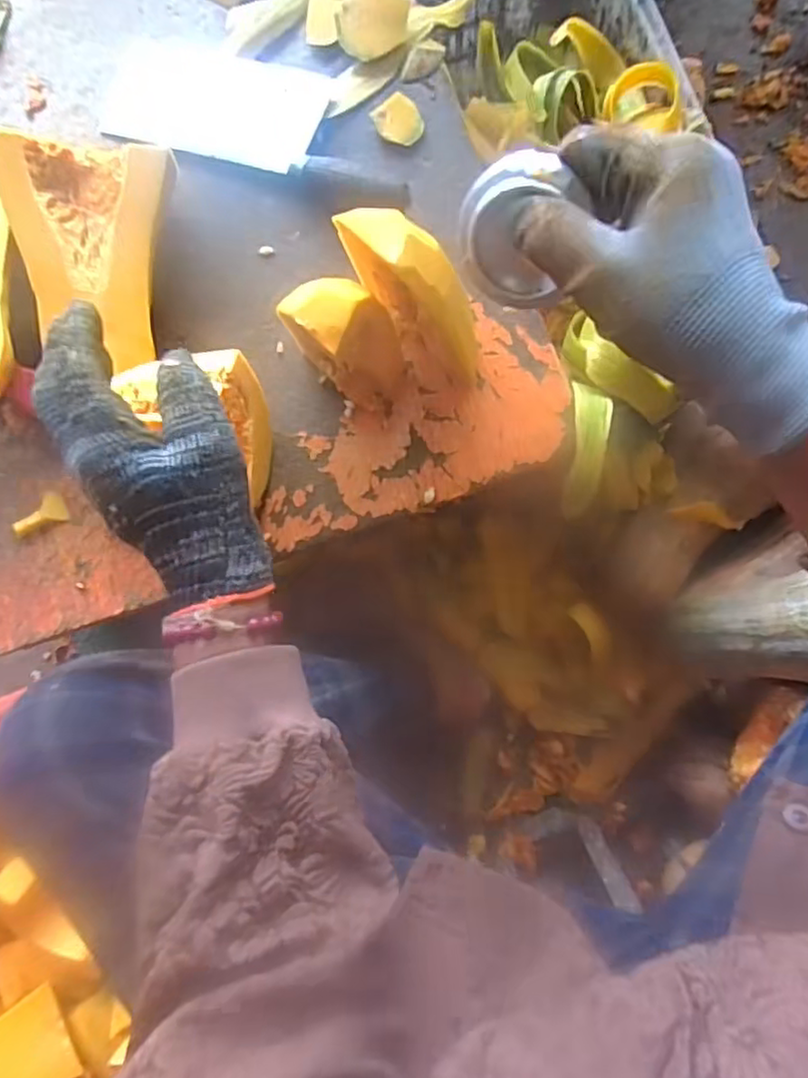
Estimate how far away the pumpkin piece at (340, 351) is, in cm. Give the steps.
Edges: (297, 286), (395, 397)
Actual span across the view ≈ 10.2 cm
Span in pixels = √((395 - 297)² + (397 - 286)²) = 148 px
Focal length ≈ 650 px
Depth = focal length · actual span / span in pixels = 650 · 10.2 / 148 = 44.8 cm
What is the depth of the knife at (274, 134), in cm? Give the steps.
Edges: (103, 104), (407, 186)
Actual span across the view ≈ 25.8 cm
Span in pixels = √((407 - 103)² + (186 - 104)²) = 315 px
Depth = focal length · actual span / span in pixels = 650 · 25.8 / 315 = 53.2 cm
